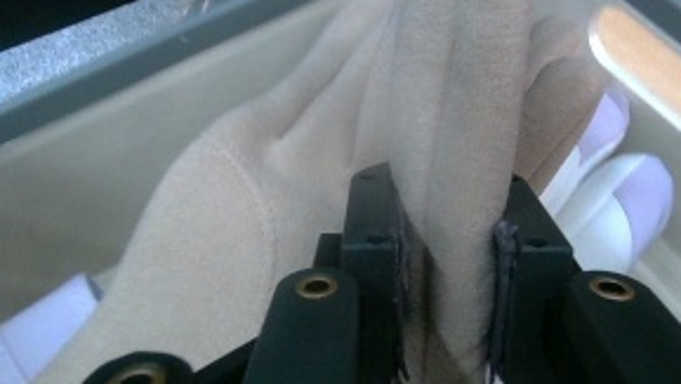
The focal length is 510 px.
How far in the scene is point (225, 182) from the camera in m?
0.132

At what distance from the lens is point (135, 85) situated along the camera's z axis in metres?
0.166

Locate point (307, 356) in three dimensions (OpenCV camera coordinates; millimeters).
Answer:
(-4, 19, 59)

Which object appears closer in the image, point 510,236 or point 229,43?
point 510,236

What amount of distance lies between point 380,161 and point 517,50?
1.66 inches

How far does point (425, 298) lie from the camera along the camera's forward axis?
92 millimetres

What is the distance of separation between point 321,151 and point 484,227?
0.197 ft

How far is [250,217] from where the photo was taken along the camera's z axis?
4.86 inches

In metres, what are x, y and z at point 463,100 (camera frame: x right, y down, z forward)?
(0.021, -0.015, 0.084)

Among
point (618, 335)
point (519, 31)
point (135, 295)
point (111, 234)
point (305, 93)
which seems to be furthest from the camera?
point (111, 234)

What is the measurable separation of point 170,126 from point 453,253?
0.123m

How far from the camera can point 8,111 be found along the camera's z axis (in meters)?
0.156

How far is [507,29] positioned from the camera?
8.2 centimetres

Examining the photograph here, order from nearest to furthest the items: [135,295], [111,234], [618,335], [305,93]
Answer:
1. [618,335]
2. [135,295]
3. [305,93]
4. [111,234]

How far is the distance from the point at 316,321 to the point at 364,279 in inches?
0.52

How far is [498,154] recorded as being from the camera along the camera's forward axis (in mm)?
83

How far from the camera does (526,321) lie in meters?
0.075

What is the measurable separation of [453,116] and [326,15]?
0.346ft

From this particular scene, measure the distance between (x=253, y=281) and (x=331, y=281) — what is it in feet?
0.137

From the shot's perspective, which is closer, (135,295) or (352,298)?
(352,298)

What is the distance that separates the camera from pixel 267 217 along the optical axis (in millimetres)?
122

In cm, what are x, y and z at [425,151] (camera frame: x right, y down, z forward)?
(1.5, -0.7, 9.0)

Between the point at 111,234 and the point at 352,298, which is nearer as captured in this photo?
the point at 352,298
